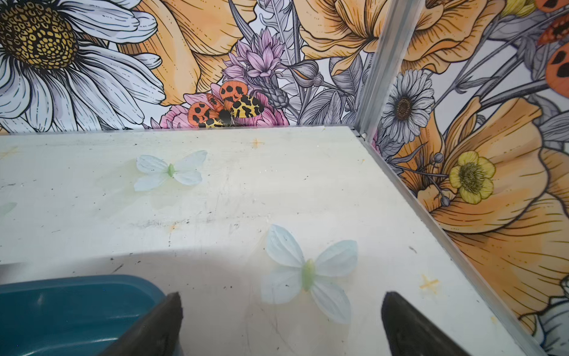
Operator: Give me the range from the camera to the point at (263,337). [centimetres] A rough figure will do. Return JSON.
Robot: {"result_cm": 16}
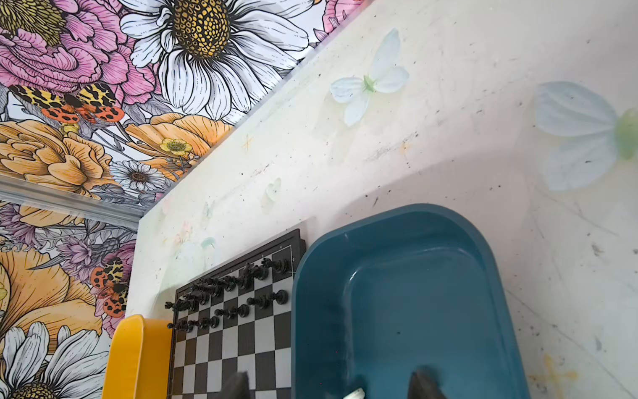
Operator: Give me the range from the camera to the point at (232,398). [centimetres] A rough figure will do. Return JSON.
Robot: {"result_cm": 7}
